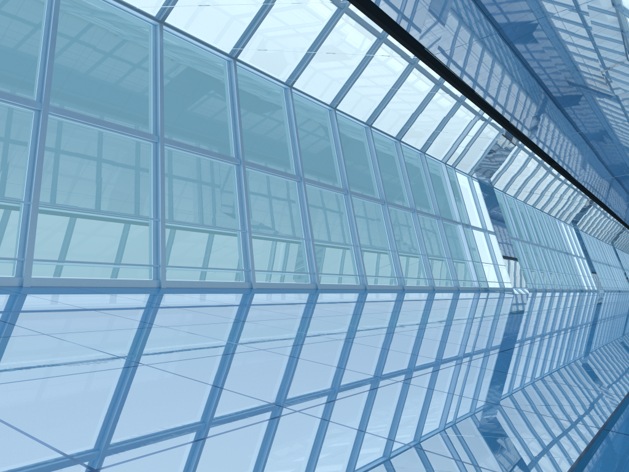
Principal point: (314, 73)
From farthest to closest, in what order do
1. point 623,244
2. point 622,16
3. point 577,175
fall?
point 623,244
point 577,175
point 622,16

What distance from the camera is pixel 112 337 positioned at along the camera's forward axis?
3.43m

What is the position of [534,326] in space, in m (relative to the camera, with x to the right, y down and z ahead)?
(2.93, 3.36, 6.93)

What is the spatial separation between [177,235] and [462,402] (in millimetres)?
50281

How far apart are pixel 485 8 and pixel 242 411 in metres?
5.57

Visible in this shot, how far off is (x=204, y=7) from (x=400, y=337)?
5382 mm

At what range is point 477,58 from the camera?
25.9 feet

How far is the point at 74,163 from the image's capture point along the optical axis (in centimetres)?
5553

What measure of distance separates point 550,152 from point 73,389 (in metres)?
12.9

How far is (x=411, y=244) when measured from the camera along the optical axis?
3515cm

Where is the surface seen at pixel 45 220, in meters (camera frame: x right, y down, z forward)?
(-27.90, 15.26, 53.99)

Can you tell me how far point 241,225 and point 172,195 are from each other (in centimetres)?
4427

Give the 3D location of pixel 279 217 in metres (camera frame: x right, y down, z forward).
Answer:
(-2.88, 11.94, 43.13)

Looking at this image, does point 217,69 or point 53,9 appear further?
point 217,69

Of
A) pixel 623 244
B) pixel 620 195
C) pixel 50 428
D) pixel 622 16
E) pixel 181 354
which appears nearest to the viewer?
pixel 50 428

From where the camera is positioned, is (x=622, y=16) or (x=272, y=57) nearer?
(x=622, y=16)

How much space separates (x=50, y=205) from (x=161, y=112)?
2524 mm

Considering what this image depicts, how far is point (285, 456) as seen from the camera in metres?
1.69

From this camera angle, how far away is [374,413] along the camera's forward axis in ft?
7.44

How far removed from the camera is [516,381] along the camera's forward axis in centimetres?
323

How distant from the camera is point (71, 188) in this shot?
180 feet

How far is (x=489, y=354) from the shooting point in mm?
4162

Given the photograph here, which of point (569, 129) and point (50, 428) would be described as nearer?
point (50, 428)
